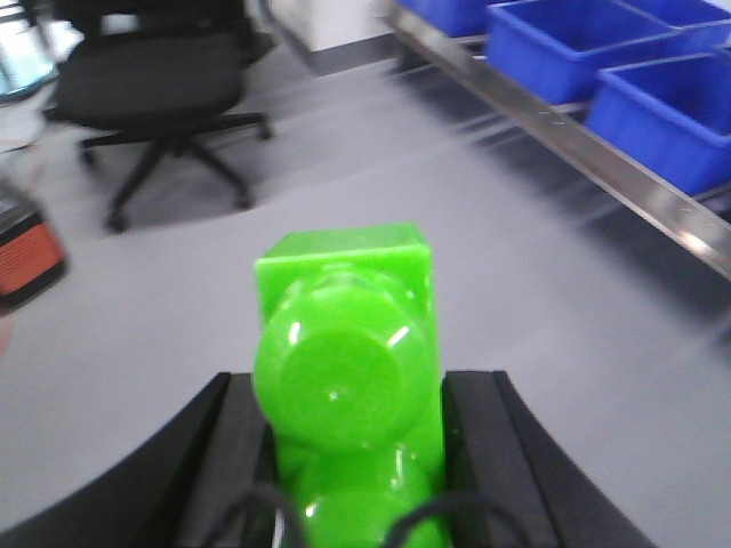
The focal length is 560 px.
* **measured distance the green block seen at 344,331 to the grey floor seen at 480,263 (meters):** 1.6
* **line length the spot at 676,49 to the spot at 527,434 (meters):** 1.9
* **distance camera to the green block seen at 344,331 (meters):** 0.1
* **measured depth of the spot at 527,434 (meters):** 0.1
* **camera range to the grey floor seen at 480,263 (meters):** 1.7
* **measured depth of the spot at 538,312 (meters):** 1.5
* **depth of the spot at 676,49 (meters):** 1.7
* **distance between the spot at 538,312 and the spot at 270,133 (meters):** 1.1
